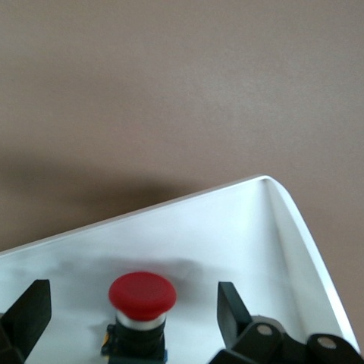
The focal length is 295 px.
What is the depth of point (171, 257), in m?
0.188
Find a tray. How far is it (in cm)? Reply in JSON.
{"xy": [276, 243], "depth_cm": 18.6}
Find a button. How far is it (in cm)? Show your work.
Pixel: (141, 298)
Edges: (108, 296), (176, 296)
Size in the image = 176 - 108 = 68 px
Physical size ≈ 4.0 cm
Distance from the camera = focal length × physical size / size in the image = 295 × 4.0 / 68 = 17.4 cm
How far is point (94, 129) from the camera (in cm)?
32.8
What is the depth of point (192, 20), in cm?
30.5
